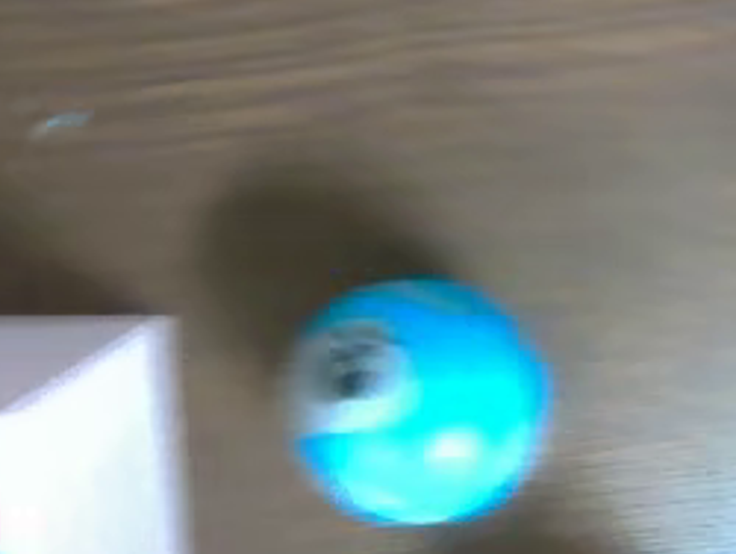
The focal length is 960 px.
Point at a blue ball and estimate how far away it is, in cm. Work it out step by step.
Location: (416, 366)
Edge pixels: (292, 402), (546, 402)
Size in pixels = 546 - 292 = 254 px
Physical size ≈ 5.8 cm
Distance from the camera = focal length × physical size / size in pixels = 960 × 5.8 / 254 = 21.9 cm
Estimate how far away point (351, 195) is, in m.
0.250
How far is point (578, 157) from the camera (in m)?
0.252
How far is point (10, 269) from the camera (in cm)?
24.8
